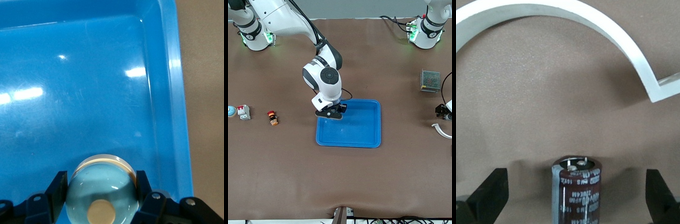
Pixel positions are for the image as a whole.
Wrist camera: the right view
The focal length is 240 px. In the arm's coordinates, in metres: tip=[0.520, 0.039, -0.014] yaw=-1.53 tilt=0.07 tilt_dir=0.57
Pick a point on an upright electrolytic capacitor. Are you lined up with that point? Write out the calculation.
Upright electrolytic capacitor: pixel (578, 199)
Where the gripper would land: (577, 181)
Error right in the image ~ 0.003 m
Error up in the image ~ 0.004 m
Image right, in the arm's axes = (cos(yaw), sin(yaw)) = (cos(-1.53), sin(-1.53)) = (0.041, -0.999)
Image up, in the arm's axes = (-sin(yaw), cos(yaw)) = (0.999, 0.041)
Move = error right * image right + error up * image up = 0.003 * (0.041, -0.999) + 0.004 * (0.999, 0.041) = (0.004, -0.003) m
Goal = tip + move = (0.520, 0.039) + (0.004, -0.003) = (0.524, 0.036) m
Distance to move = sqrt(0.004**2 + (-0.003)**2) = 0.005 m
Lined up (within 0.02 m)? 0.005 < 0.02, so yes
